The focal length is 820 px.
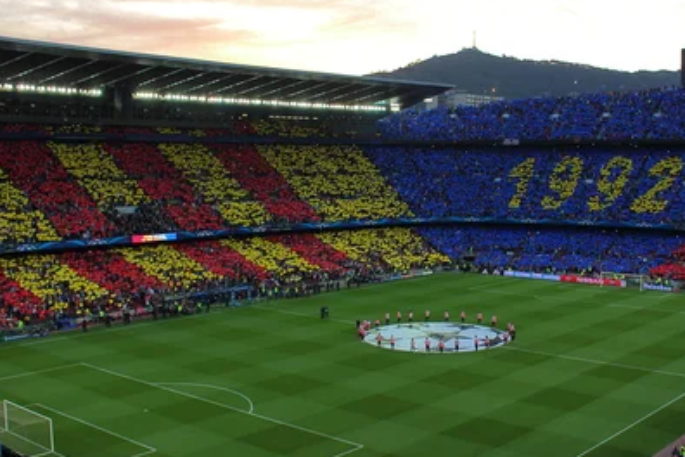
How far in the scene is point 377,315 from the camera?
51.7 m

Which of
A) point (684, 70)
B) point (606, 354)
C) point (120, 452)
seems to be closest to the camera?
point (120, 452)

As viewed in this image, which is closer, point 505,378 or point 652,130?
point 505,378

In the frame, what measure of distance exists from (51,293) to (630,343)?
3516 cm

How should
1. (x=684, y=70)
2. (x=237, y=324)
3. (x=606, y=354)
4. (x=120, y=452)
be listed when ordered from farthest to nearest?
1. (x=684, y=70)
2. (x=237, y=324)
3. (x=606, y=354)
4. (x=120, y=452)

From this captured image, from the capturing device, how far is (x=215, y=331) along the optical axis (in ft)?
158

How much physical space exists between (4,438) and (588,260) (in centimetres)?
5155

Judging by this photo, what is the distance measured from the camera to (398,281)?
67.5m

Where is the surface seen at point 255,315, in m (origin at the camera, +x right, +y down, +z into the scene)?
(-5.52, 5.56, 52.70)

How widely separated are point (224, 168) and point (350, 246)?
1369 cm

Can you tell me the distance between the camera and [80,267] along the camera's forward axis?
57.4 m

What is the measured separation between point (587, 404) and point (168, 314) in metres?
29.9

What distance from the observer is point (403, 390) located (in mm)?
35174

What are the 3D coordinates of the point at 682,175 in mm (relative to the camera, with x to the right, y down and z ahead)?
(30842, -4794, 72944)

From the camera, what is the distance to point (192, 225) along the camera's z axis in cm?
6592

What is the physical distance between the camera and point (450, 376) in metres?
37.3

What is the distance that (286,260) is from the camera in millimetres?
66348

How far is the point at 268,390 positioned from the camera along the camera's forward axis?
35.4m

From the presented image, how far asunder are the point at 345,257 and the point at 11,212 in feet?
85.7

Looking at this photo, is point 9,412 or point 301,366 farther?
point 301,366

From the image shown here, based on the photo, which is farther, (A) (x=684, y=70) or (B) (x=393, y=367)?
(A) (x=684, y=70)

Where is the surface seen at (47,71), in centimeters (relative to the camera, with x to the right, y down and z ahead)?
(-2151, -1144, 6188)

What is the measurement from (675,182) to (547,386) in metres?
44.4
